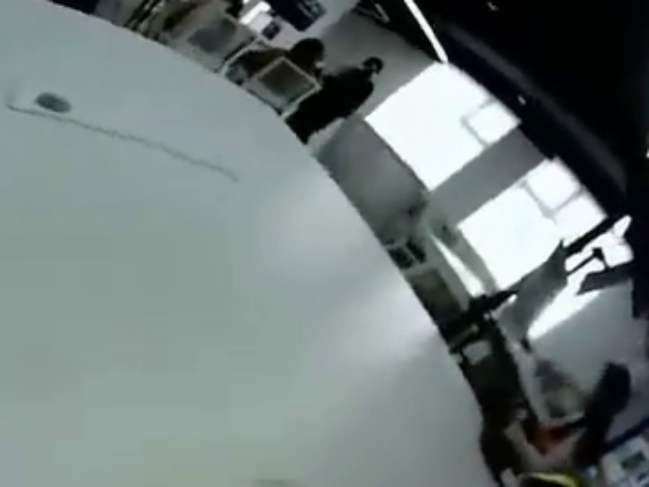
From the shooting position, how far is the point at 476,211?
457.0 cm

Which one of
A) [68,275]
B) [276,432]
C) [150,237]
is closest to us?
[68,275]

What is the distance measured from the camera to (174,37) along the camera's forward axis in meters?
2.225

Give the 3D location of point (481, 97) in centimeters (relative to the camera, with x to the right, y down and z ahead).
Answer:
(216.8, -214.3, 481.9)

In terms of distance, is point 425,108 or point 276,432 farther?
point 425,108

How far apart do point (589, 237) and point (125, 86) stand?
103.4 cm

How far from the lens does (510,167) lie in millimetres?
4470

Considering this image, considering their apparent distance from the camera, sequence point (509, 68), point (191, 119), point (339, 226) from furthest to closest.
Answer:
1. point (509, 68)
2. point (339, 226)
3. point (191, 119)

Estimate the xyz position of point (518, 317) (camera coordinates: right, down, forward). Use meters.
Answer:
(0.472, 0.148, 0.844)

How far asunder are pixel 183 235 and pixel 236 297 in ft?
0.224

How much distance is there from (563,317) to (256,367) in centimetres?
429.1

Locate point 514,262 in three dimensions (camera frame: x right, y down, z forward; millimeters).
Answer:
(2244, 94, 4203)

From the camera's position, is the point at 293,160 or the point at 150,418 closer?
the point at 150,418

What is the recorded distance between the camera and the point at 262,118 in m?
0.895

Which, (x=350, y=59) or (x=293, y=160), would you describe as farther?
(x=350, y=59)

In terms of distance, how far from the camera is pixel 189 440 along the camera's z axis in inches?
6.63

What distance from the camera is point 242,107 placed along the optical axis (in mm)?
837

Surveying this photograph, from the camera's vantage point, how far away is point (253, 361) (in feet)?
0.831

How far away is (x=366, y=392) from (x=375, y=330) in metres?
0.135

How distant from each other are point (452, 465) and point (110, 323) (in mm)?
406

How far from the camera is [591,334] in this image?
3.387 meters

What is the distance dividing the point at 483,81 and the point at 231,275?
549.5cm

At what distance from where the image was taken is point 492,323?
77.8 centimetres
